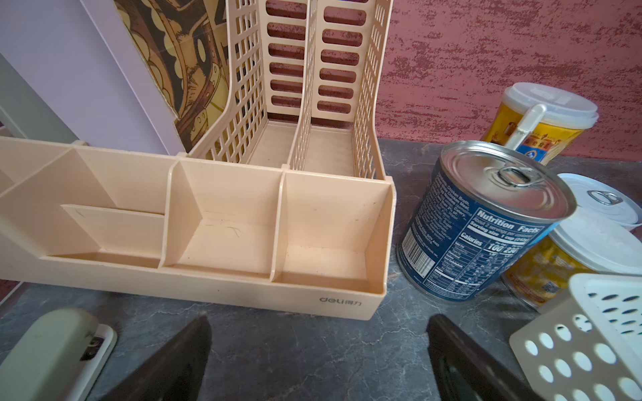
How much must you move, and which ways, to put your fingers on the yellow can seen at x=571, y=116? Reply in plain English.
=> 7.7 inches right, 2.5 inches up and 4.7 inches forward to get there.
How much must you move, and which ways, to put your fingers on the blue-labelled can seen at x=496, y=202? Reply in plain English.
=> 4.4 inches right, 0.9 inches up and 2.5 inches forward to get there.
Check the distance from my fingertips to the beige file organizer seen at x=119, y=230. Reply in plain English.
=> About 7.1 inches from the beige file organizer seen at x=119, y=230.
